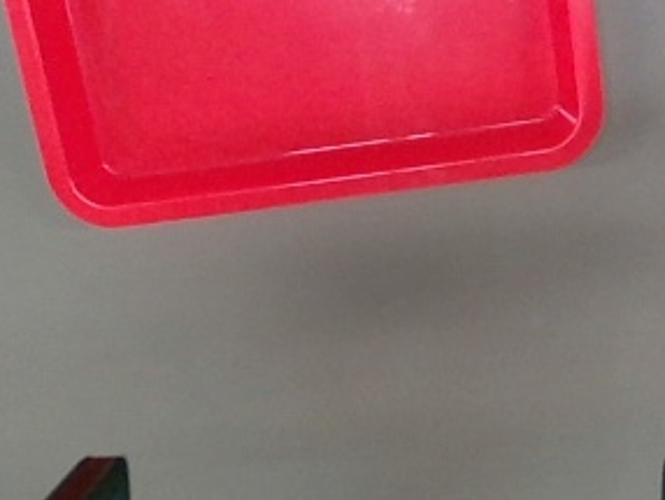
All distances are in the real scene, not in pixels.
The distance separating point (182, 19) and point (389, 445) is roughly 0.306 m.
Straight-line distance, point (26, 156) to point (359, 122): 0.208 m.
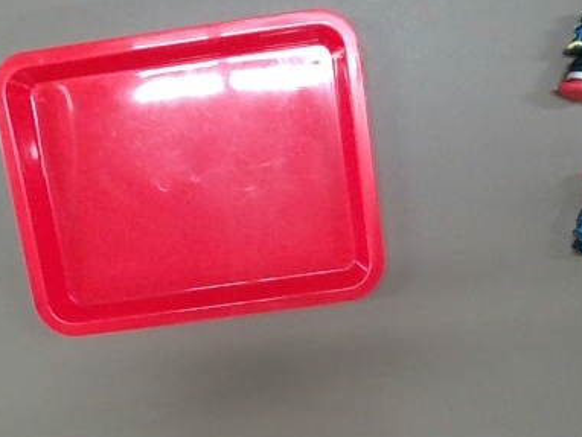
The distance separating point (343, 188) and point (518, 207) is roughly 0.170 m.
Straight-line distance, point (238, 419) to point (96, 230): 0.234 m.
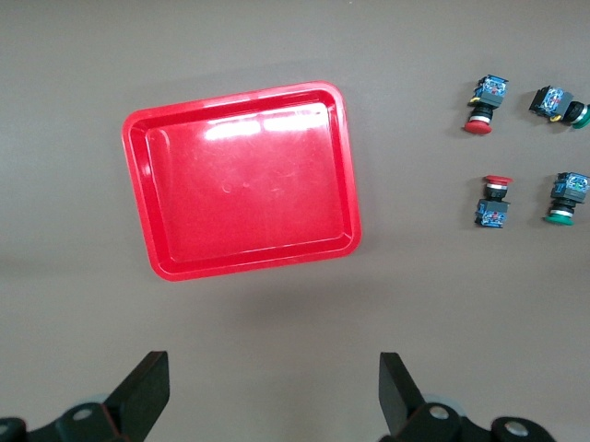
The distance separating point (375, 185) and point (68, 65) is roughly 0.502 m.
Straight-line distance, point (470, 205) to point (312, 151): 0.267 m.
